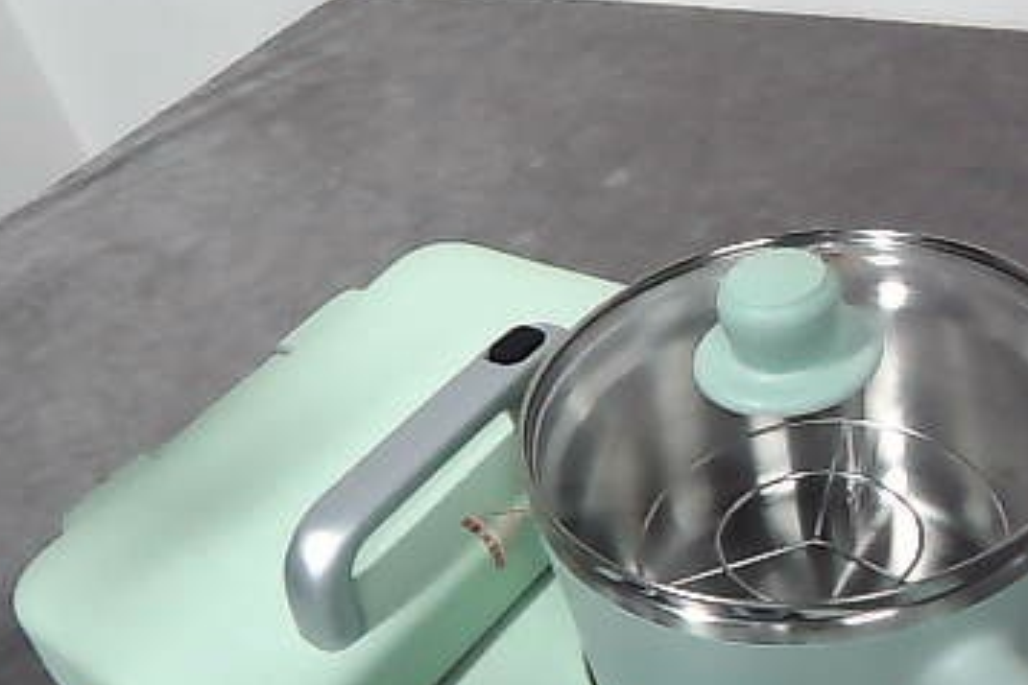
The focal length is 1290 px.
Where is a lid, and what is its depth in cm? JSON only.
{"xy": [917, 358], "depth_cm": 38.9}
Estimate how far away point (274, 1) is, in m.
1.233
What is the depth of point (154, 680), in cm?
43.3
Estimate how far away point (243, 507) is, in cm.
48.4
